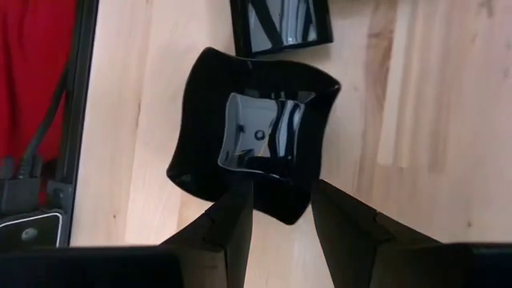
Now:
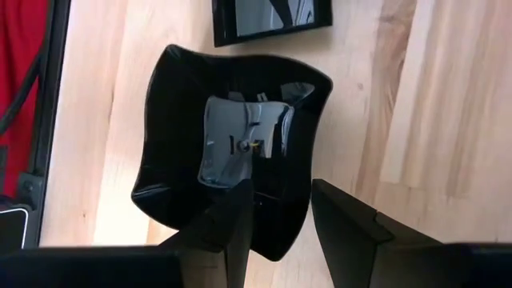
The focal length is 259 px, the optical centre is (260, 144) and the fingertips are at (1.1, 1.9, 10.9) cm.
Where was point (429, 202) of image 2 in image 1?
[416, 178]
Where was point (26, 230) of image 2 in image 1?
[60, 232]
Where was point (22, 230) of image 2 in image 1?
[57, 233]
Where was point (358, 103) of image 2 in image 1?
[355, 101]
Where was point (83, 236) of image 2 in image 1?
[115, 235]
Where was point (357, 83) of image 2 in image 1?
[353, 86]
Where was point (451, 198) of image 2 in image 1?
[432, 174]
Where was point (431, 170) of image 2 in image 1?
[416, 152]
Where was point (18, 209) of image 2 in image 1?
[53, 213]
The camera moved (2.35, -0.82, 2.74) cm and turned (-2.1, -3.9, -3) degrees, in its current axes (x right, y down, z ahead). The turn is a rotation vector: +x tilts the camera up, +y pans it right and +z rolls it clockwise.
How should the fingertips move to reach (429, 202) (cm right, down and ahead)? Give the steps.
Match in image 1: (416, 178)
Lens distortion: small
With the camera's turn undone = (416, 178) rotated by (2.1, 3.9, 3) degrees = (438, 179)
Shift in y = 179 - 202 = -23 px
Pixels from centre = 179 - 144 = 35 px
Depth = (focal length × move down - pixels from centre × move ahead) / shift = (259 × (-0.82) - 35 × 2.74) / (-23) = (-212.38 - 95.9) / (-23) = -308.28 / (-23) = 13.4 cm
Right of the camera = (x - centre x) × depth / focal length = (429 - 260) × 13.4 / 259 = 8.7 cm
Down from the camera = (y - centre y) × depth / focal length = (202 - 144) × 13.4 / 259 = 3.0 cm
From the fingertips = (right, down, depth) - fingertips = (8.7, 3.0, 13.4) - (1.1, 1.9, 10.9) = (7.6, 1.1, 2.5) cm
Is that point where the fingertips would close? no
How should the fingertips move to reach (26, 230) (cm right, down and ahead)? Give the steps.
Match in image 1: (60, 232)
Lens distortion: small
With the camera's turn undone = (60, 232) rotated by (2.1, 3.9, 3) degrees = (85, 208)
Shift in x = 85 - 26 = 59 px
Pixels from centre = 85 - 260 = -175 px
Depth = (focal length × move right - pixels from centre × move ahead) / shift = (259 × 2.35 - (-175) × 2.74) / 59 = (608.65 - (-479.5)) / 59 = 1088.15 / 59 = 18.4 cm
Right of the camera ≈ -16.9 cm
Down from the camera ≈ 6.3 cm
From the fingertips = (right, down, depth) - fingertips = (-16.9, 6.3, 18.4) - (1.1, 1.9, 10.9) = (-18.0, 4.4, 7.5) cm
Is that point where the fingertips would close? no
